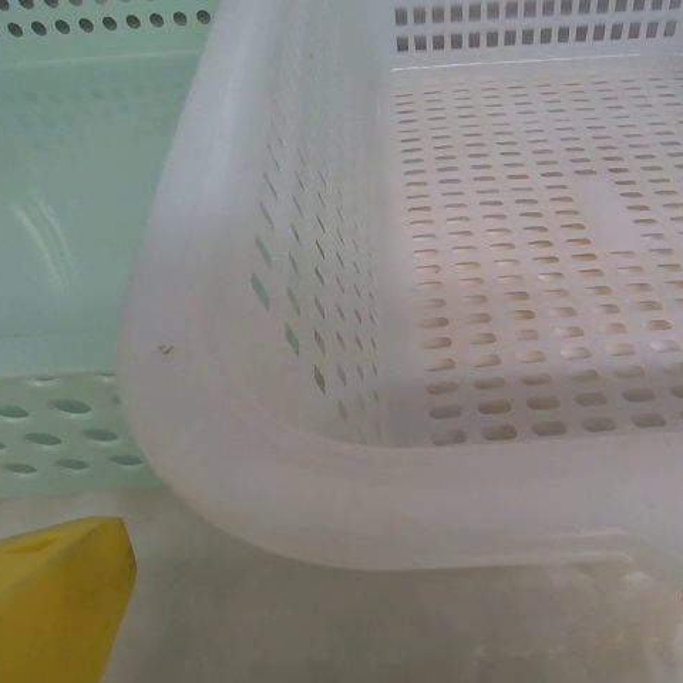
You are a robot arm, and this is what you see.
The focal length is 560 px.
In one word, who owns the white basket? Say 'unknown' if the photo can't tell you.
Unknown
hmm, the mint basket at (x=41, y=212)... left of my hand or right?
In the photo, the mint basket at (x=41, y=212) is found to the left of the gripper.
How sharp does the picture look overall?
Slightly soft and hazy
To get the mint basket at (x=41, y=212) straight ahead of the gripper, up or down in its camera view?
To line up on the mint basket at (x=41, y=212), the camera view shows the gripper should go up.
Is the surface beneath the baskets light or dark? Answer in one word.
Light
